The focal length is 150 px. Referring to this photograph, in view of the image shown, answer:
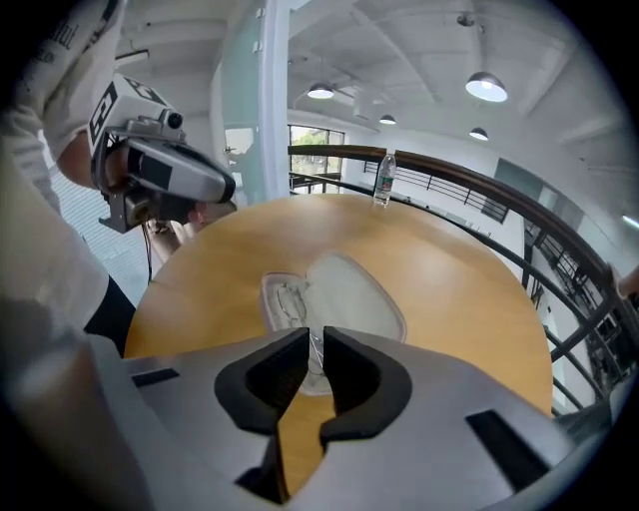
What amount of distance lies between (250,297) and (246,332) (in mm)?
61

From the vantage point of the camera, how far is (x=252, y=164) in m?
1.028

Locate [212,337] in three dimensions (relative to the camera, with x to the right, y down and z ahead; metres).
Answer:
(-0.147, 0.117, 0.166)

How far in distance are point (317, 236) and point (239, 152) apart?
130.3cm

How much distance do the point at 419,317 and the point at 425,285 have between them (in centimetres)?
7.8

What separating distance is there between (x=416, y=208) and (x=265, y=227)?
636mm

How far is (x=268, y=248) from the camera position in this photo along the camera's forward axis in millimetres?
336

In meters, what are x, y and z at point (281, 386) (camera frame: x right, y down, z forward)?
(-0.021, 0.074, 0.066)

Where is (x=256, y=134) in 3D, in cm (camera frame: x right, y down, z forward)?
(-43.8, -82.5, 84.4)

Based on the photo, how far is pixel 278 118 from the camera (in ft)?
2.559

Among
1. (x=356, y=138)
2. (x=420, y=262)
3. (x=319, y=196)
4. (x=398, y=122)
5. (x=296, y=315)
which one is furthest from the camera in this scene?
(x=356, y=138)

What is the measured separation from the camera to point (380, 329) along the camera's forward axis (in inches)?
6.14

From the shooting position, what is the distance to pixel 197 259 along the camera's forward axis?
293 millimetres

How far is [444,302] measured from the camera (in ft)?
0.712

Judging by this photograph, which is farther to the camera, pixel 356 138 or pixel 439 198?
pixel 356 138

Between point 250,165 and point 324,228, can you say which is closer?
point 324,228

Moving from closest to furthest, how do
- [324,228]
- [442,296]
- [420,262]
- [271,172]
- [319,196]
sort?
1. [442,296]
2. [420,262]
3. [324,228]
4. [319,196]
5. [271,172]

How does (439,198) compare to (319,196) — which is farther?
(439,198)

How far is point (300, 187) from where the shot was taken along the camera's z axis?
4450 mm

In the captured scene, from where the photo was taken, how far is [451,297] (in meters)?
0.224

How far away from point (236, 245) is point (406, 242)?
43.8 centimetres

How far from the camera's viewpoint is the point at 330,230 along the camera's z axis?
40.8cm

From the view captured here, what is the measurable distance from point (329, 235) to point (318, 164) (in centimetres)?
529.8
